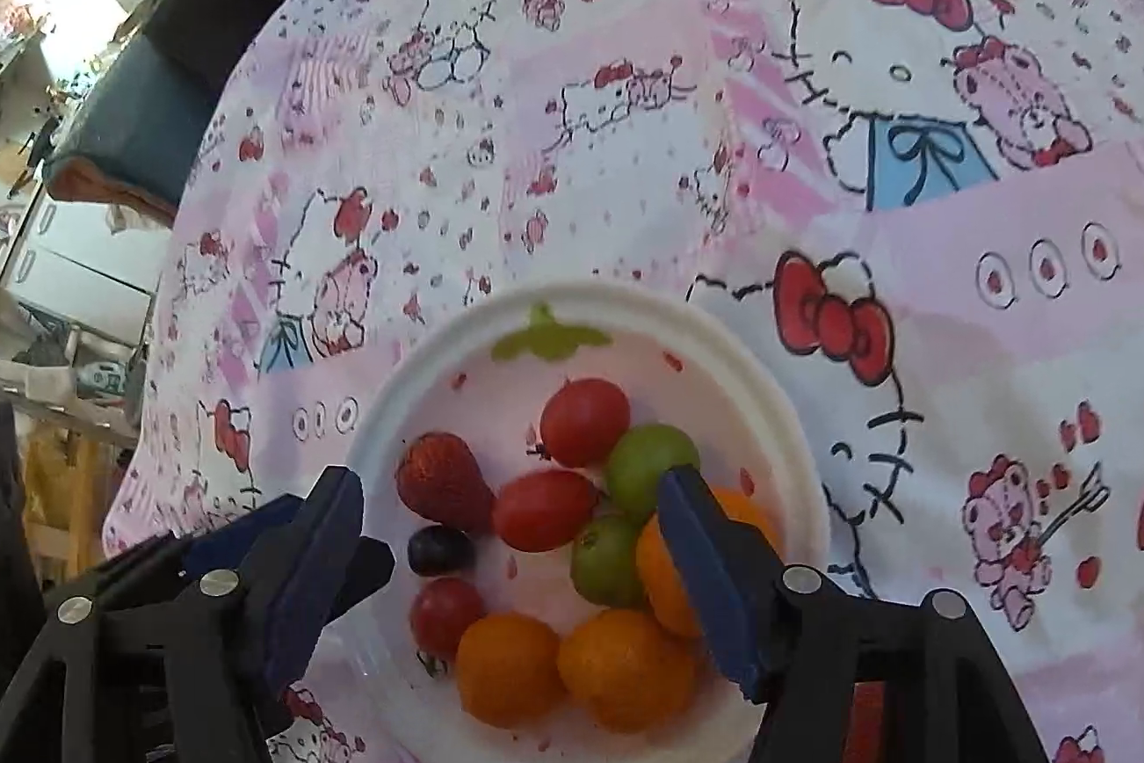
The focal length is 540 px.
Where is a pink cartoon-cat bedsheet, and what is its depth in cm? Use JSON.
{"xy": [792, 41], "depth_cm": 17.8}
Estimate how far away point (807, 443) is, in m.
0.144
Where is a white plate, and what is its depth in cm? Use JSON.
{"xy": [680, 366], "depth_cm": 17.5}
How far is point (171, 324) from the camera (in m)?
0.377
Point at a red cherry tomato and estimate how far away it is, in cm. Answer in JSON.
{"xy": [539, 513], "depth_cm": 17.9}
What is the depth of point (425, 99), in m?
0.318
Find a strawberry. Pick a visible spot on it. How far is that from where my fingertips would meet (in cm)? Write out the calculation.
Where the fingertips would meet: pixel (514, 484), depth ≈ 12.9 cm
Strawberry: pixel (441, 486), depth ≈ 20.2 cm
Forward = object depth − fingertip depth = 20.2 − 12.9 = 7.3 cm
Right of the fingertips ≈ -2.7 cm
Down from the fingertips ≈ 2.2 cm
Straight-line distance = √(forward² + right² + down²) = √(7.3² + (-2.7)² + 2.2²) = 8.1 cm
